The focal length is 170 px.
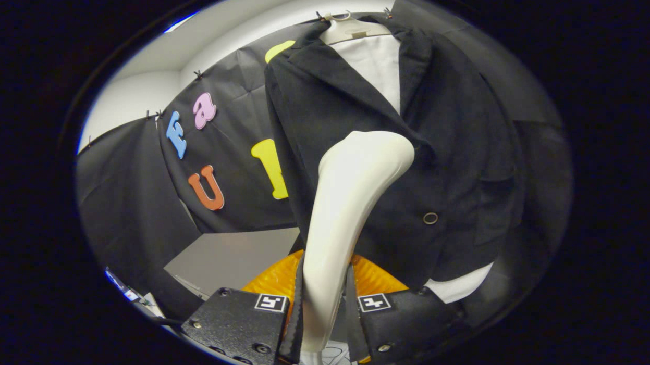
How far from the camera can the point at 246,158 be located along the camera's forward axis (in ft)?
2.43

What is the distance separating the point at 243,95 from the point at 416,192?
828mm

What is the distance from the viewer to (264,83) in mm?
590

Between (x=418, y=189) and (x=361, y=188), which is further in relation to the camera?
(x=418, y=189)

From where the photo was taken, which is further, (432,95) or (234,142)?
(234,142)

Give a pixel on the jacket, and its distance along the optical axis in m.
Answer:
(447, 167), 0.187 m

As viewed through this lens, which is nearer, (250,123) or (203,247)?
(203,247)

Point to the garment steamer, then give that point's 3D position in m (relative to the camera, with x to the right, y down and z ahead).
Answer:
[348,203], at (0.017, 0.018, 0.119)

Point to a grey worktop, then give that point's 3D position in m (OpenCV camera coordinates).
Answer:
[228,258], at (-0.274, 0.245, 0.369)

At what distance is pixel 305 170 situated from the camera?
0.30m

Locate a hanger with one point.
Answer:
[353, 29]

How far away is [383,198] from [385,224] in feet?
0.15

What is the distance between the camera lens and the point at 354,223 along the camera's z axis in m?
0.12

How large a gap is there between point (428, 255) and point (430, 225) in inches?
2.77

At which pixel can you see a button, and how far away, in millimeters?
(430, 218), 209 millimeters

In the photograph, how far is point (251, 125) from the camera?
674mm

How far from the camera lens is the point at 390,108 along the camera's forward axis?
0.17m

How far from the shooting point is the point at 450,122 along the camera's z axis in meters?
0.17

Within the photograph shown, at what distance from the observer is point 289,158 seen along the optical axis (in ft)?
0.99

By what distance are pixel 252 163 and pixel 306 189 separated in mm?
545

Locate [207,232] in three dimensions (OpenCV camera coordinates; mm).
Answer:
(-914, 439, 1005)

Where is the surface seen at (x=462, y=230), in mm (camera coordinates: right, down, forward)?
(224, 90, 193)
